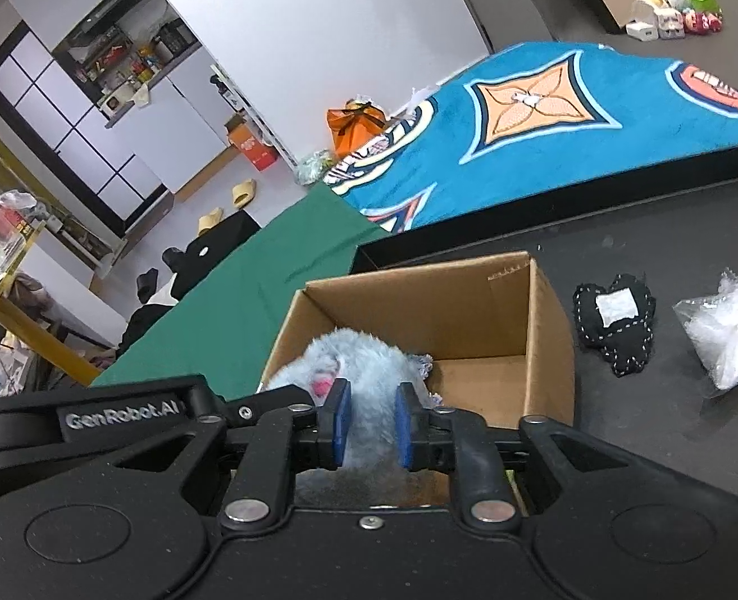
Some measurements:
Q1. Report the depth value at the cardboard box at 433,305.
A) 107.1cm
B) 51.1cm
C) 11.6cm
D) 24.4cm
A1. D

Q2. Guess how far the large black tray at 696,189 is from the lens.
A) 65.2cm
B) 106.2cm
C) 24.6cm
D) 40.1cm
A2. C

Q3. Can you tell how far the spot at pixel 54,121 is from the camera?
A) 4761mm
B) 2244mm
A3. B

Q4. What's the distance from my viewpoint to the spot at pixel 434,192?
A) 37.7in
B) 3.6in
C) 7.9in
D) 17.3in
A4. D

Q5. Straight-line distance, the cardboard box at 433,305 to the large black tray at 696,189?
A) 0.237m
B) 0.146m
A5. A

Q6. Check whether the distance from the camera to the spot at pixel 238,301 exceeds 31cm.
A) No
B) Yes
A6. B

